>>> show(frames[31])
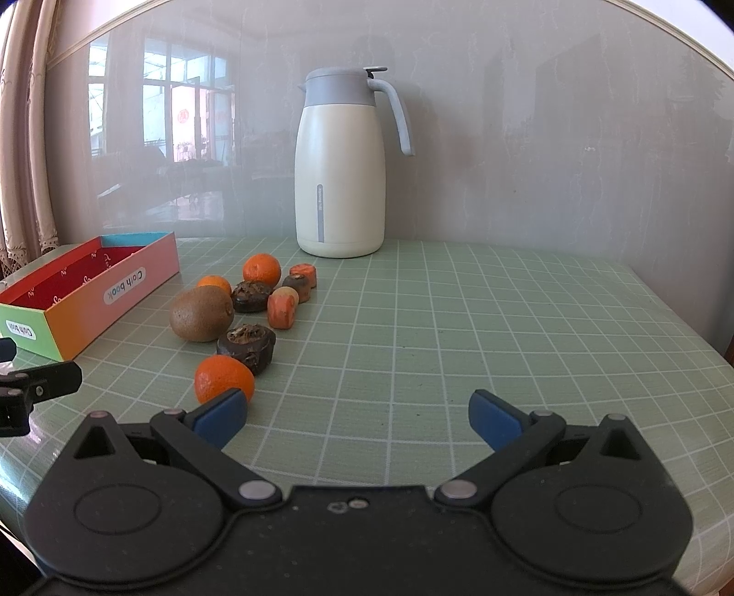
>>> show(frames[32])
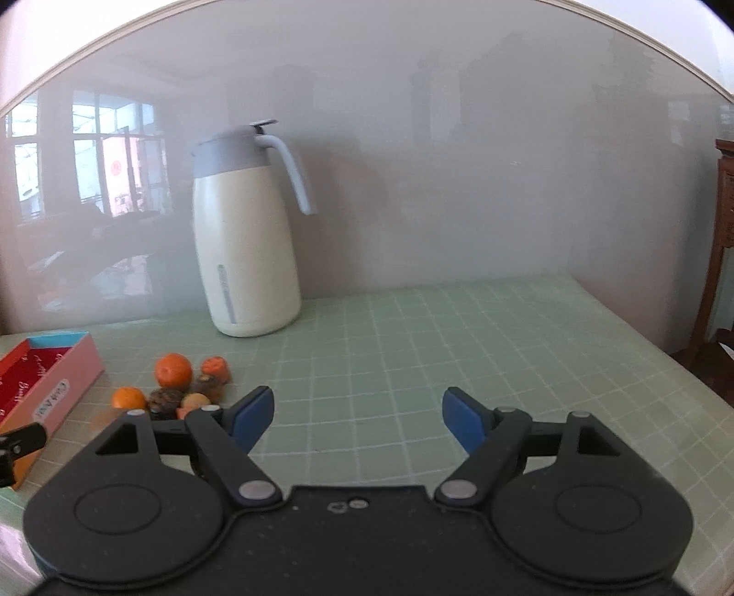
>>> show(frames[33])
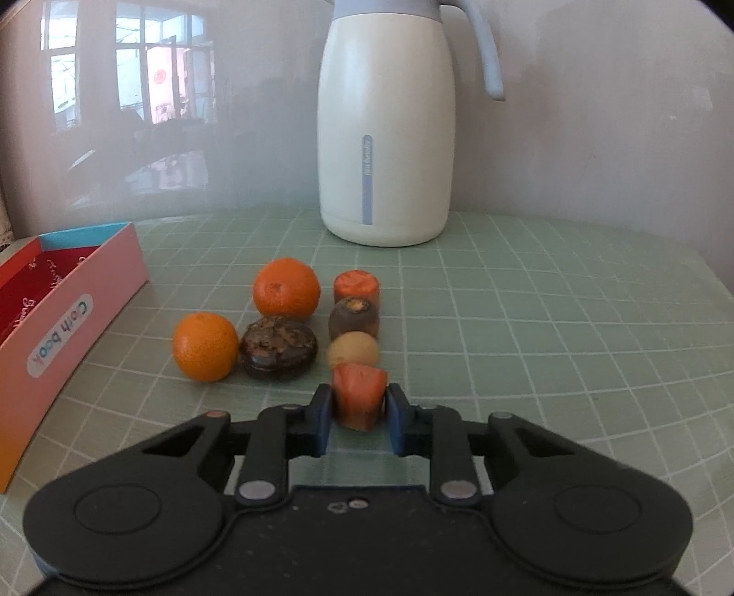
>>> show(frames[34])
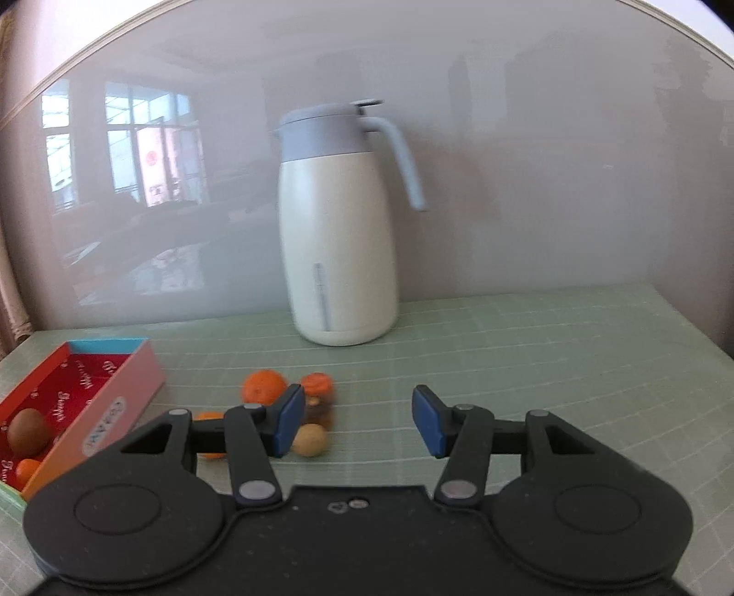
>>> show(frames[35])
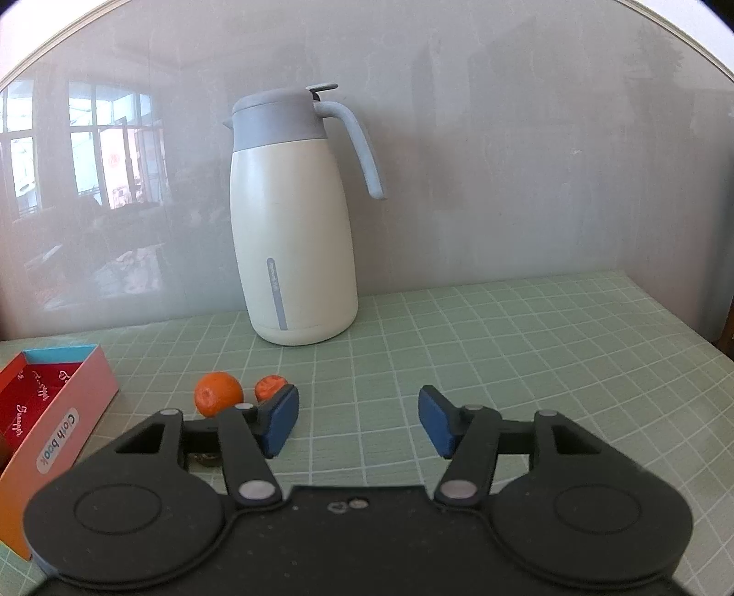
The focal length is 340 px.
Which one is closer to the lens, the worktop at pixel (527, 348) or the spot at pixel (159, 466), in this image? spot at pixel (159, 466)
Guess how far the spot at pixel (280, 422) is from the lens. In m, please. 0.101
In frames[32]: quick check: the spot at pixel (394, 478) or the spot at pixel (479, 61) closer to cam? spot at pixel (394, 478)
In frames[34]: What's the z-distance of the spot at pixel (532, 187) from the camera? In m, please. 0.415
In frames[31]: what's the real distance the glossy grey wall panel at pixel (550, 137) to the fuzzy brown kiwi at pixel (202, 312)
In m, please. 0.557
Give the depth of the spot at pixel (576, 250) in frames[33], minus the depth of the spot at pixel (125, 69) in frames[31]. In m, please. -0.148
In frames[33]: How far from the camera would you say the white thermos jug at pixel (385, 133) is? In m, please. 0.241
